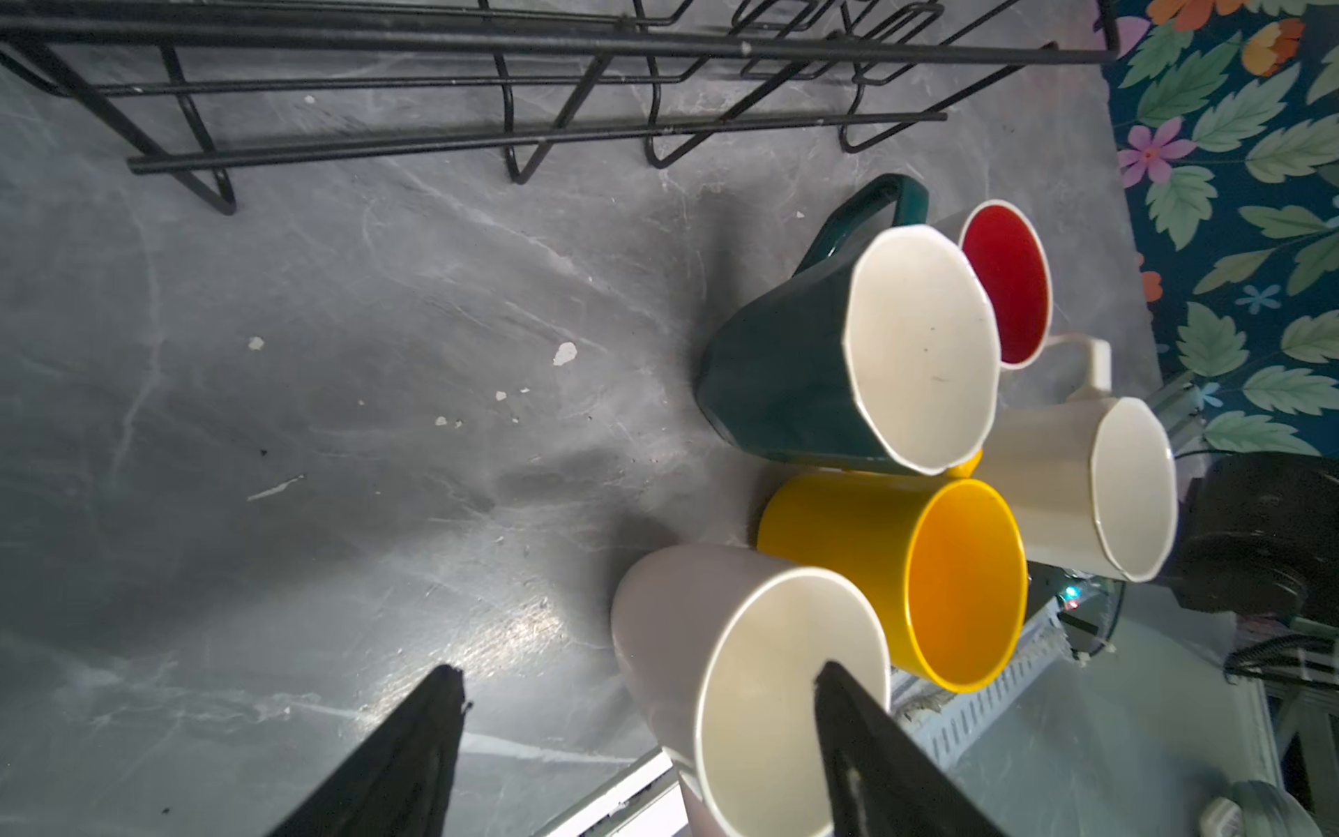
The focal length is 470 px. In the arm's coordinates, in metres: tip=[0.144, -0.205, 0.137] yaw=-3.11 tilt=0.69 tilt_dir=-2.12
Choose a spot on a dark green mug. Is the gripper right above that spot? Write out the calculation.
Dark green mug: pixel (848, 373)
Going straight down, the gripper lands at: (517, 572)
Gap right in the picture ≈ 0.083 m
Gap up in the picture ≈ 0.070 m
Picture right, in the arm's axes = (cos(yaw), sin(yaw)) = (cos(-3.11), sin(-3.11)) = (-1.000, -0.032)
Picture up, in the arm's axes = (-sin(yaw), cos(yaw)) = (0.032, -1.000)
Move = gap right * picture right + gap up * picture up = 0.083 * (-1.000, -0.032) + 0.070 * (0.032, -1.000) = (-0.081, -0.073) m
New position = tip + move = (0.144, -0.205) + (-0.081, -0.073) = (0.063, -0.278) m
Length of the move = sqrt((-0.081)^2 + (-0.073)^2) = 0.109 m
Lined up (within 0.02 m)? 0.109 >= 0.02, so no
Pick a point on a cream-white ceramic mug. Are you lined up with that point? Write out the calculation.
Cream-white ceramic mug: pixel (713, 591)
Going straight down, the gripper lands at: (517, 572)
Gap right in the picture ≈ 0.050 m
Gap up in the picture ≈ 0.003 m
Picture right, in the arm's axes = (cos(yaw), sin(yaw)) = (cos(-3.11), sin(-3.11)) = (-1.000, -0.032)
Picture up, in the arm's axes = (-sin(yaw), cos(yaw)) = (0.032, -1.000)
Move = gap right * picture right + gap up * picture up = 0.050 * (-1.000, -0.032) + 0.003 * (0.032, -1.000) = (-0.050, -0.005) m
New position = tip + move = (0.144, -0.205) + (-0.050, -0.005) = (0.094, -0.210) m
Length of the move = sqrt((-0.050)^2 + (-0.005)^2) = 0.050 m
Lined up (within 0.02 m)? 0.050 >= 0.02, so no
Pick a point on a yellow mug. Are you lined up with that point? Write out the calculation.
Yellow mug: pixel (858, 515)
Going straight down, the gripper lands at: (517, 572)
Gap right in the picture ≈ 0.136 m
Gap up in the picture ≈ 0.023 m
Picture right, in the arm's axes = (cos(yaw), sin(yaw)) = (cos(-3.11), sin(-3.11)) = (-1.000, -0.032)
Picture up, in the arm's axes = (-sin(yaw), cos(yaw)) = (0.032, -1.000)
Move = gap right * picture right + gap up * picture up = 0.136 * (-1.000, -0.032) + 0.023 * (0.032, -1.000) = (-0.135, -0.027) m
New position = tip + move = (0.144, -0.205) + (-0.135, -0.027) = (0.009, -0.232) m
Length of the move = sqrt((-0.135)^2 + (-0.027)^2) = 0.138 m
Lined up (within 0.02 m)? 0.138 >= 0.02, so no
